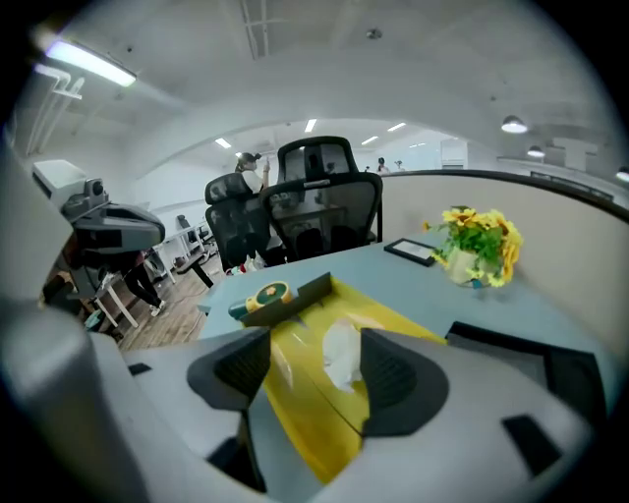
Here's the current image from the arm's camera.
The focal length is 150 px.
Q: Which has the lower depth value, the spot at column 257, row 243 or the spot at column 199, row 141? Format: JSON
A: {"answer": "spot at column 257, row 243"}
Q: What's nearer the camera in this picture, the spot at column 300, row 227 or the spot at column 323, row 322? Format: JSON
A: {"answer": "spot at column 323, row 322"}
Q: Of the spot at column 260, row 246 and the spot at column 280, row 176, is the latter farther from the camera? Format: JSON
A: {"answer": false}
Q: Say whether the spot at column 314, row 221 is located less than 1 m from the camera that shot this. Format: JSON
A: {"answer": true}
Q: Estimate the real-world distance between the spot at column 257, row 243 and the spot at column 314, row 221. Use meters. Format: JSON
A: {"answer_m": 0.597}
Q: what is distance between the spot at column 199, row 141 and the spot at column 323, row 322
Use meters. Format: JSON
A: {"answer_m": 3.020}
